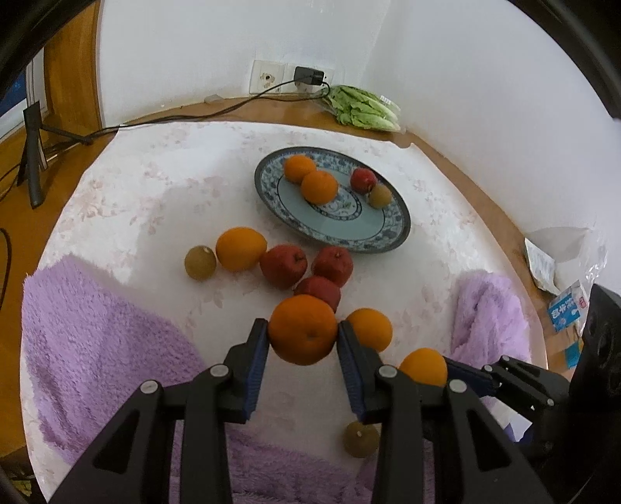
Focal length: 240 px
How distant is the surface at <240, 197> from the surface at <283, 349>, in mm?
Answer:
166mm.
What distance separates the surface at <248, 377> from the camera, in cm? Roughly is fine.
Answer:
8cm.
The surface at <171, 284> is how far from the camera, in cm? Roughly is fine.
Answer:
16cm.
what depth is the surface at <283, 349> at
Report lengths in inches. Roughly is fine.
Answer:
4in.
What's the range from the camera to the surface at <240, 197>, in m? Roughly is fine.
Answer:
0.22m.
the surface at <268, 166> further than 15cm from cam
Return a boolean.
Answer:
True
